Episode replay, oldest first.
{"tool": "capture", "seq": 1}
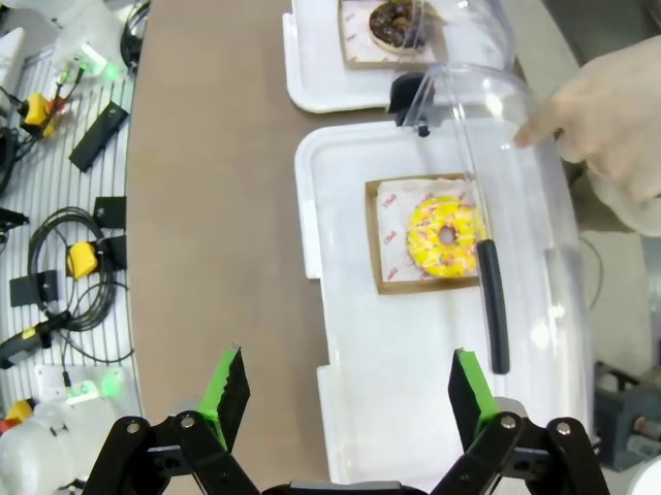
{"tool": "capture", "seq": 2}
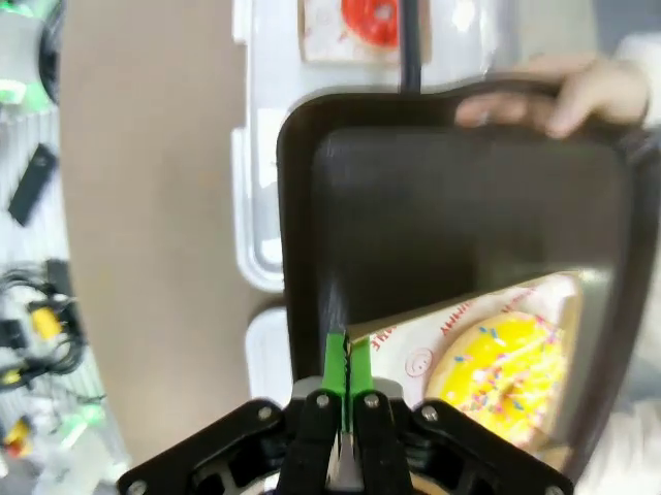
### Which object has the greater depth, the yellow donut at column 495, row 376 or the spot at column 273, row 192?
The spot at column 273, row 192

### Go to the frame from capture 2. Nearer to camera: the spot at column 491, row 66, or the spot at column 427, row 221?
The spot at column 427, row 221

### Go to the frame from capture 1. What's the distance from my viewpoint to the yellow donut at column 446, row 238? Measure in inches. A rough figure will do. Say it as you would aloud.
Seventeen inches

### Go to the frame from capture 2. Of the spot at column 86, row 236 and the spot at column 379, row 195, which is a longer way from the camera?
The spot at column 86, row 236

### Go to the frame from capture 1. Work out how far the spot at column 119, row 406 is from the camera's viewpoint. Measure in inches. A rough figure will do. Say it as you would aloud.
Twenty-two inches

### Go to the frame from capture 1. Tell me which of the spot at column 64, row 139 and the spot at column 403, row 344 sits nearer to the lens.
The spot at column 403, row 344

